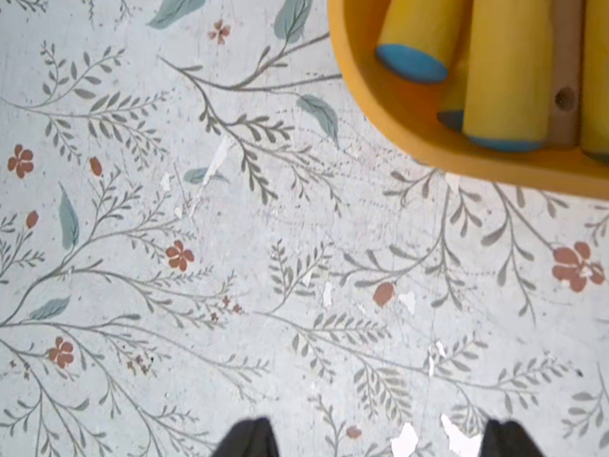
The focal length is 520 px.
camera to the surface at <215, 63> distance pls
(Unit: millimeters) 248 mm
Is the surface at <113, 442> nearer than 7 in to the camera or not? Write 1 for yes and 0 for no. 0
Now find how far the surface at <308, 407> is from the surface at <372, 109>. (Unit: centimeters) 14.8 cm
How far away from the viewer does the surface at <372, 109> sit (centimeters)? 15.6 cm
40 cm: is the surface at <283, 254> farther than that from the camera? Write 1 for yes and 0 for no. 0
